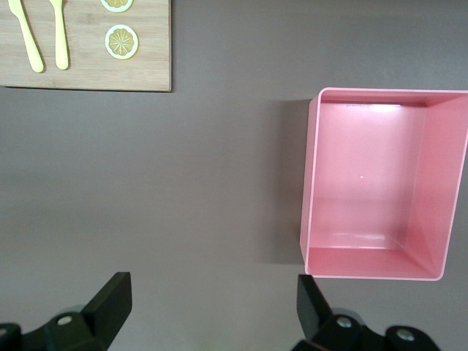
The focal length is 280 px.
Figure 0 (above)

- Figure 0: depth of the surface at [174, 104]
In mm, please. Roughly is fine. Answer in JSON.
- {"result_mm": 538}
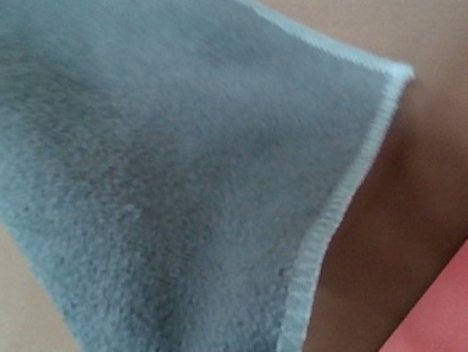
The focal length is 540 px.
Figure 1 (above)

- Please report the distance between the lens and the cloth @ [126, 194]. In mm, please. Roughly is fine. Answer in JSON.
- {"result_mm": 162}
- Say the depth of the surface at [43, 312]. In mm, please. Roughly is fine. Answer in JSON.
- {"result_mm": 288}
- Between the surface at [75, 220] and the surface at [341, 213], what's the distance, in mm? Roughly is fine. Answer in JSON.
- {"result_mm": 83}
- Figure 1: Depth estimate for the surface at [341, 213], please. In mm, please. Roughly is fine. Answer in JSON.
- {"result_mm": 176}
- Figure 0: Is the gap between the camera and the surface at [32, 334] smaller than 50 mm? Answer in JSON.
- {"result": false}
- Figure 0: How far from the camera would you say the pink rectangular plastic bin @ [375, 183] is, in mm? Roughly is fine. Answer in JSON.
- {"result_mm": 553}
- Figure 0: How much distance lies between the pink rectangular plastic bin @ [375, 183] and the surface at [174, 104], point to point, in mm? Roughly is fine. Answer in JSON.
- {"result_mm": 418}
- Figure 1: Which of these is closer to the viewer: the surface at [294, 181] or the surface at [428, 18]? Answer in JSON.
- {"result": "surface at [294, 181]"}
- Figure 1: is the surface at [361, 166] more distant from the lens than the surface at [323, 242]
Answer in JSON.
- {"result": true}
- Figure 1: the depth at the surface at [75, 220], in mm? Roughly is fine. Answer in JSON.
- {"result_mm": 152}
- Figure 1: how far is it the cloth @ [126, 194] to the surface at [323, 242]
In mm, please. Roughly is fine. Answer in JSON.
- {"result_mm": 61}
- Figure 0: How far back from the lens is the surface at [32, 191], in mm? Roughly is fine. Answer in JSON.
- {"result_mm": 582}
